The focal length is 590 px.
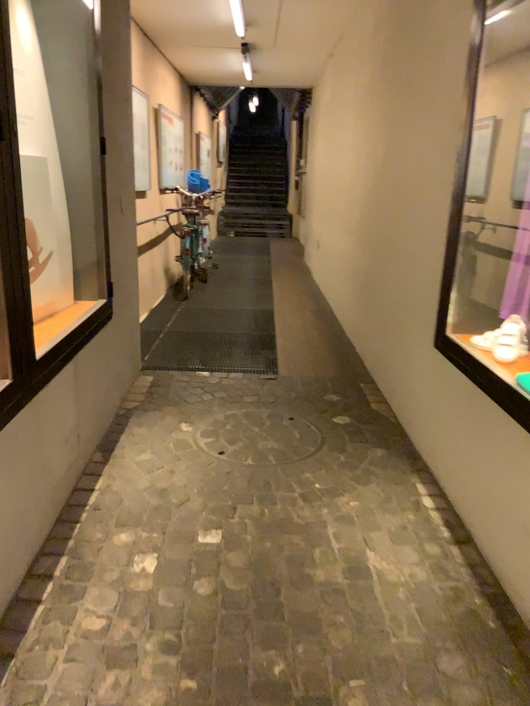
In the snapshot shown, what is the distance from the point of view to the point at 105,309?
2.69 m

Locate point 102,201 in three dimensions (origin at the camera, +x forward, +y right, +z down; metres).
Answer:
(2.84, -0.78, -0.69)

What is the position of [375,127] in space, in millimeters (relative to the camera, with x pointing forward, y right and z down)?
(4074, 772, -1512)

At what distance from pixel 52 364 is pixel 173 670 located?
103 cm

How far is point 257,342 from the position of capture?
15.1 feet

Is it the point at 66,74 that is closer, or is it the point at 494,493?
the point at 494,493

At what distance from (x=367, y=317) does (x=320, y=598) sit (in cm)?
265

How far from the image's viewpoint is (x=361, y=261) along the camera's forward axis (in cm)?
445

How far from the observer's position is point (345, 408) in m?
3.39

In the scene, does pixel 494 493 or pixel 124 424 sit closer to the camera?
pixel 494 493

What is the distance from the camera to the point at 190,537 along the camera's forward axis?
212cm

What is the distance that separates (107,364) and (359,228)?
2464 millimetres

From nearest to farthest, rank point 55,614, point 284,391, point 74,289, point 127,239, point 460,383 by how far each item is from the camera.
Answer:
point 55,614 < point 460,383 < point 74,289 < point 127,239 < point 284,391

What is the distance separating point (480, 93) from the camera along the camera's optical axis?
7.66ft

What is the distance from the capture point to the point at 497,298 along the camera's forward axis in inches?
94.7

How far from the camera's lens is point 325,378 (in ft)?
12.7

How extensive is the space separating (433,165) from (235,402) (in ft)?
5.41

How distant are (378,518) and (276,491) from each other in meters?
0.43

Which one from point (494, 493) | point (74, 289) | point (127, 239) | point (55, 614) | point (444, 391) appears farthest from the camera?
point (127, 239)

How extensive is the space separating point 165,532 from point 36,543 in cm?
44

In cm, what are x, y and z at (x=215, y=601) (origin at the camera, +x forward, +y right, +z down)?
(180, -15, 79)

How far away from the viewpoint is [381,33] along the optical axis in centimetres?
401

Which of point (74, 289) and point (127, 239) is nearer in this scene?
point (74, 289)
